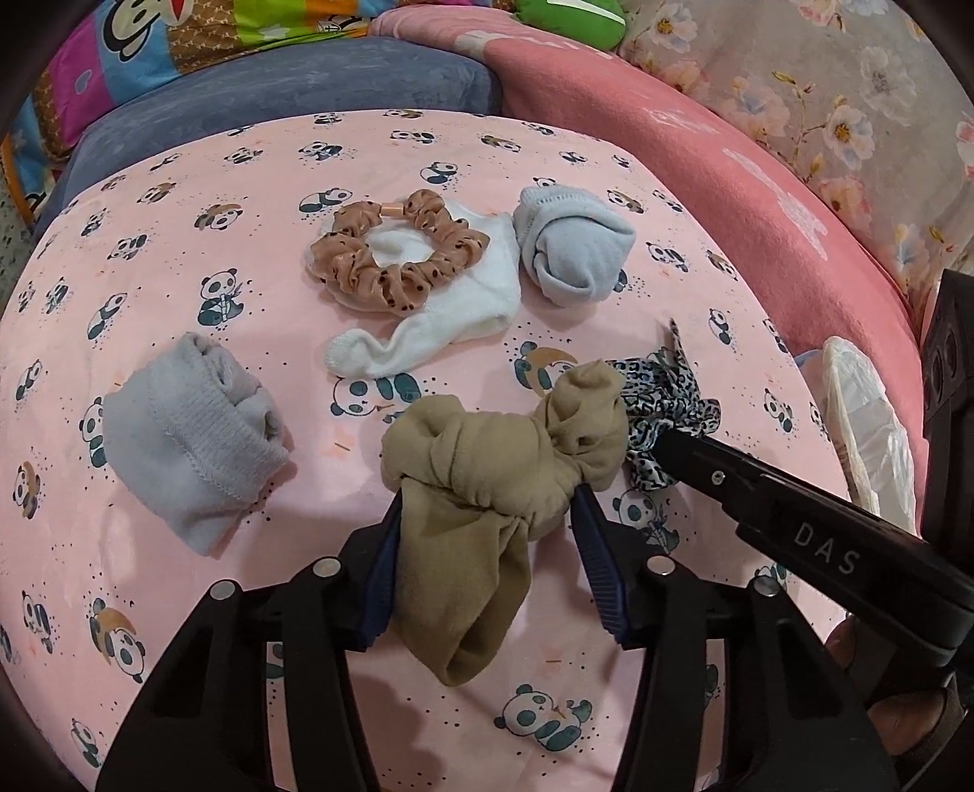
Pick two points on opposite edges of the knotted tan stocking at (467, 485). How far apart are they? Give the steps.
Actual size ≈ 5.7 cm
Edges: (387, 431), (543, 536)
Size in the image = √((543 − 387)² + (536 − 431)²) = 188 px
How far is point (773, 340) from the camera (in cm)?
24.0
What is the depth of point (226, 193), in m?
0.170
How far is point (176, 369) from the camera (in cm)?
7.6
